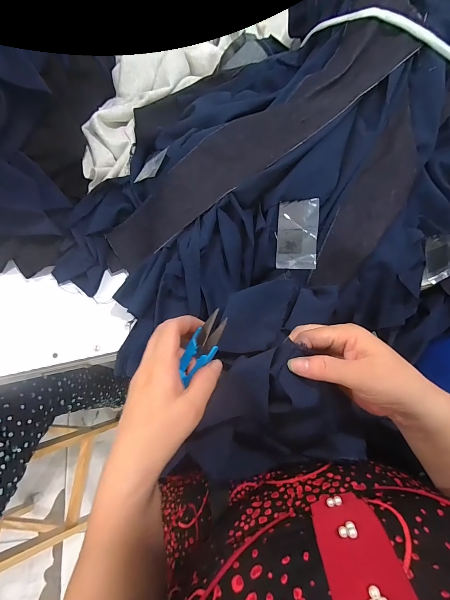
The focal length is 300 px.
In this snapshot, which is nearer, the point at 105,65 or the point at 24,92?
the point at 24,92

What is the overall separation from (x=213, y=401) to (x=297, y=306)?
0.517ft

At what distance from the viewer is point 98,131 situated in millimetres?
538

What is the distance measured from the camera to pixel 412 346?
0.533 meters

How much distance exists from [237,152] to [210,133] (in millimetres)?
56

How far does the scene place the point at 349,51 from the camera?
38.8 cm

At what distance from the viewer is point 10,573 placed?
3.376 feet

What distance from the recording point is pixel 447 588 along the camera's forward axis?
0.163 metres

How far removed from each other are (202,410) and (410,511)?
0.159 m

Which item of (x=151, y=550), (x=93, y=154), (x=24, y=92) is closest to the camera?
(x=151, y=550)

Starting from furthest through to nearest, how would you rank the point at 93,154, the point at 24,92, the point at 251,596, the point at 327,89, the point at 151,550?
the point at 93,154
the point at 24,92
the point at 327,89
the point at 151,550
the point at 251,596

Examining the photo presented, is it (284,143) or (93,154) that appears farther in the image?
(93,154)

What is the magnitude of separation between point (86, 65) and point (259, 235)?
0.483 m

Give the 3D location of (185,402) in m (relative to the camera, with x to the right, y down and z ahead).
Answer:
(-0.031, 0.080, 0.233)

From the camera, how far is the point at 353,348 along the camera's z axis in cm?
25.1

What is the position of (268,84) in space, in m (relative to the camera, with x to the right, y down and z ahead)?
(0.070, -0.348, 0.483)

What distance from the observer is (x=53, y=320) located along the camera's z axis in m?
0.500

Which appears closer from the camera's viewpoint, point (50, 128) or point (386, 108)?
point (386, 108)

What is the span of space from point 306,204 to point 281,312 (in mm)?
150

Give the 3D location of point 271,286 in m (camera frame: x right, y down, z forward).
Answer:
(0.060, -0.017, 0.391)

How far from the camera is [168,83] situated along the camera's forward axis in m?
0.584

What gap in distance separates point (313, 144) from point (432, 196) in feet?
0.626

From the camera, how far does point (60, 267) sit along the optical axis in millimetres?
525
